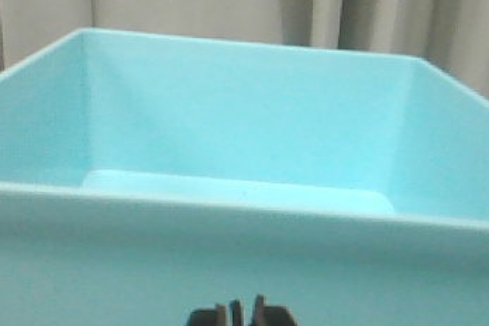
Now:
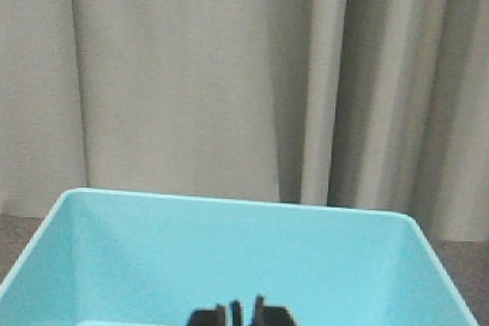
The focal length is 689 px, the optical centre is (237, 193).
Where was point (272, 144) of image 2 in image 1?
[279, 35]
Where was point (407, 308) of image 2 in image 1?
[417, 137]
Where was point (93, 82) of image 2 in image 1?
out of view
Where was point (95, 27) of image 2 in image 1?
out of view
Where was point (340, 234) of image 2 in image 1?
[349, 78]
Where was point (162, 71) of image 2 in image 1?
out of view
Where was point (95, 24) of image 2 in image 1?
out of view
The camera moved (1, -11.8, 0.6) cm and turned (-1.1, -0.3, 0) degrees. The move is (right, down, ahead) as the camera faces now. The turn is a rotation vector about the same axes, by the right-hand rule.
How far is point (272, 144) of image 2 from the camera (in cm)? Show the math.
In image 1: (279, 35)
Lens distortion: small
With the camera's turn undone = (279, 35) rotated by (1.1, 0.3, 0) degrees = (283, 21)
Shift in y = 21 - 144 = -123 px
Pixels from centre = 21 - 193 = -172 px
Depth = (focal length * move down - pixels from centre * move ahead) / shift = (689 * (-11.8) - (-172) * 0.6) / (-123) = (-8130.2 - (-103.2)) / (-123) = -8027 / (-123) = 65.3 cm
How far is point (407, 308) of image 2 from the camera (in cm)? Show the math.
In image 1: (417, 137)
Lens distortion: small
With the camera's turn undone = (417, 137) rotated by (1.1, 0.3, 0) degrees = (421, 124)
Shift in y = 124 - 308 = -184 px
Pixels from centre = 124 - 193 = -69 px
Depth = (focal length * move down - pixels from centre * move ahead) / shift = (689 * (-11.8) - (-69) * 0.6) / (-184) = (-8130.2 - (-41.4)) / (-184) = -8088.8 / (-184) = 44.0 cm
